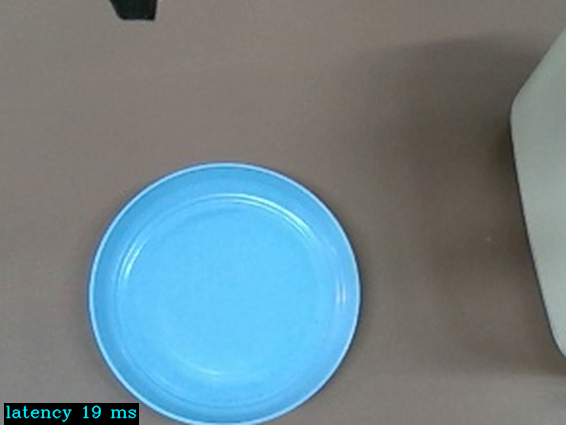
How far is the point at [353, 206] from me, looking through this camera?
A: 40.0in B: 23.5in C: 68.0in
B: 23.5in

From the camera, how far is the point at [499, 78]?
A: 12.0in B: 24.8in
B: 24.8in

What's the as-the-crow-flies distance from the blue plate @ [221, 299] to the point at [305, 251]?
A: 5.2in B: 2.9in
B: 2.9in

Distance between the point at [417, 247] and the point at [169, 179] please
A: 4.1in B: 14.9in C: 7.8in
C: 7.8in

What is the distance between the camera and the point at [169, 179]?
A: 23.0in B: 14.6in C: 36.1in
A: 23.0in

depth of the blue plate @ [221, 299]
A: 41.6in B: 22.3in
B: 22.3in

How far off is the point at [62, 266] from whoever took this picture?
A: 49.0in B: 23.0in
B: 23.0in

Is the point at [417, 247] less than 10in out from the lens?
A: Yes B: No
B: No

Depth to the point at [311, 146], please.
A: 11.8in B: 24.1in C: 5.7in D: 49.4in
B: 24.1in

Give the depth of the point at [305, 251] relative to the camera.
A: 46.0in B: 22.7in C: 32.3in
B: 22.7in

